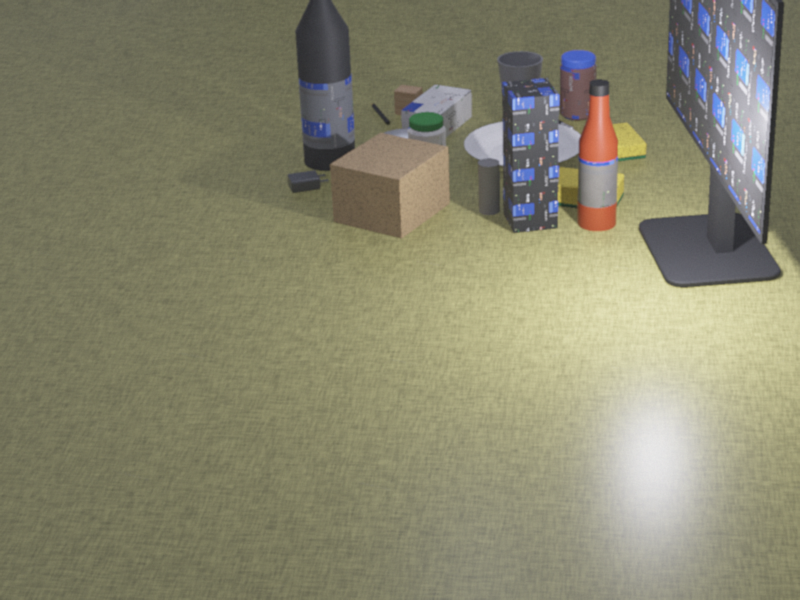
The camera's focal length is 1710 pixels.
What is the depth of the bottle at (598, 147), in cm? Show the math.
Real size: about 23.7 cm
Edge pixels: (597, 231), (599, 79)
Apparent size = sqrt((599 - 597)^2 + (231 - 79)^2) = 152 px
Depth = focal length * real size / apparent size = 1710 * 23.7 / 152 = 266.6 cm
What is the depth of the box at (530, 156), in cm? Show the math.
Real size: about 23.2 cm
Edge pixels: (530, 80), (530, 231)
Apparent size = 231 - 80 = 151 px
Depth = focal length * real size / apparent size = 1710 * 23.2 / 151 = 262.7 cm
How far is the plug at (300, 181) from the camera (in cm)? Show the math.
Real size: about 5.2 cm
Edge pixels: (288, 183), (319, 179)
Apparent size = sqrt((319 - 288)^2 + (183 - 179)^2) = 31 px
Depth = focal length * real size / apparent size = 1710 * 5.2 / 31 = 286.8 cm
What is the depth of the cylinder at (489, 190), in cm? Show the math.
Real size: about 8.9 cm
Edge pixels: (489, 158), (489, 214)
Apparent size = 214 - 158 = 56 px
Depth = focal length * real size / apparent size = 1710 * 8.9 / 56 = 271.8 cm
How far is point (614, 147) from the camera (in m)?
2.564
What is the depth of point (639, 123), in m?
2.995
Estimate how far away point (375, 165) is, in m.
2.626
